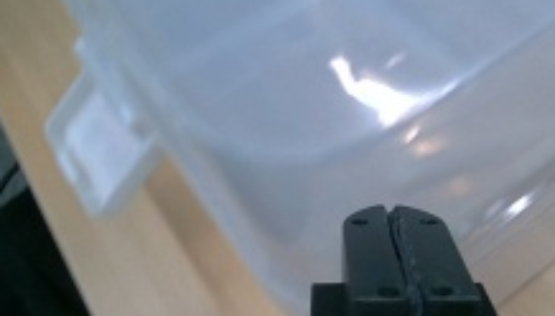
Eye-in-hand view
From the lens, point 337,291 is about 9.1 centimetres away.
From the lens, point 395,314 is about 7.6 centimetres away.
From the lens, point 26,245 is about 39.5 centimetres away.
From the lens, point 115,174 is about 24.9 centimetres away.
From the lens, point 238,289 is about 28.4 centimetres away.
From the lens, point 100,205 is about 24.9 centimetres away.
